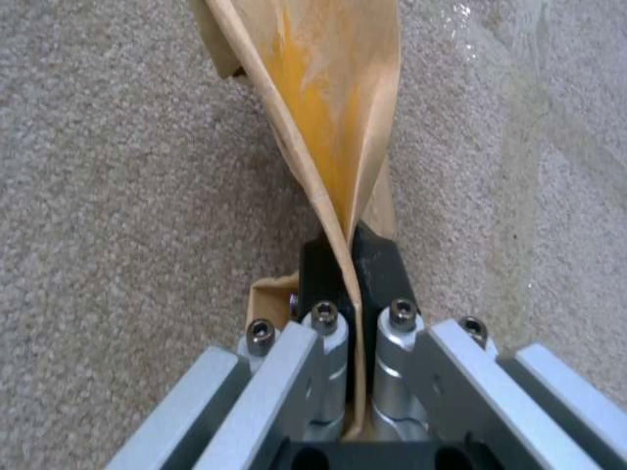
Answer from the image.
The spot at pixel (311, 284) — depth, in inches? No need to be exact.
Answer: 4 inches
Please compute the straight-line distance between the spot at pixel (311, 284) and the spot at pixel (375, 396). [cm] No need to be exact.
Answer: 3 centimeters
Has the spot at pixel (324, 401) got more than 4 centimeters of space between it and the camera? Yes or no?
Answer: yes
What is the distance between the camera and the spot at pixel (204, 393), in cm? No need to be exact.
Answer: 7 centimeters
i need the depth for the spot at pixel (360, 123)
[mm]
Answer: 121 millimeters
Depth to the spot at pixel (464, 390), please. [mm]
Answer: 67 millimeters
